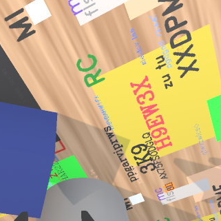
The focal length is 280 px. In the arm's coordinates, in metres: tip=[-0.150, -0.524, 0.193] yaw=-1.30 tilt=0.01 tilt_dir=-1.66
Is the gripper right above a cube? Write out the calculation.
Cube: at (6, 158)
Going straight down, the gripper lands at: (59, 110)
Offset right in the picture ≈ -0.031 m
Offset up in the picture ≈ -0.003 m
Picture right, in the arm's axes = (cos(yaw), sin(yaw)) = (cos(-1.30), sin(-1.30)) = (0.267, -0.964)
Picture up, in the arm's axes = (-sin(yaw), cos(yaw)) = (0.964, 0.267)
Move = offset right × picture right + offset up × picture up = -0.031 × (0.267, -0.964) + (-0.003) × (0.964, 0.267) = (-0.011, 0.029) m
New position = tip + move = (-0.150, -0.524) + (-0.011, 0.029) = (-0.161, -0.495) m
Length of the move = √((-0.011)² + 0.029²) = 0.031 m
Lined up (within 0.02 m)? 0.031 ≥ 0.02, so no
